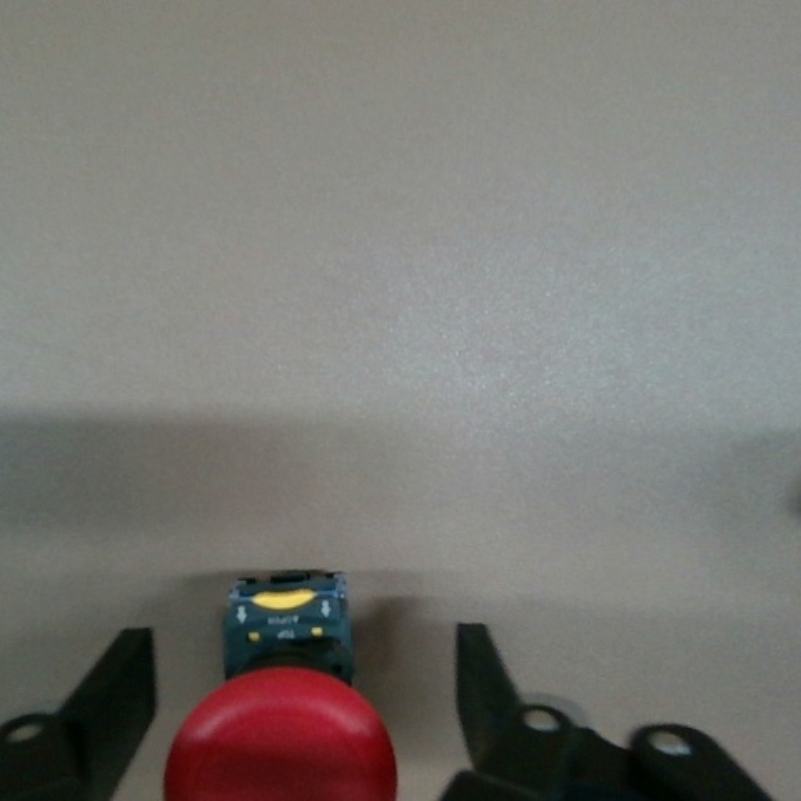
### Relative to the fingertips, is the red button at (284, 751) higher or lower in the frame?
lower

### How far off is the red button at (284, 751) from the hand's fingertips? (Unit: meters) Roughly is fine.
0.06 m

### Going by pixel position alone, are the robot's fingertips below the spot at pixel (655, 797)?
no

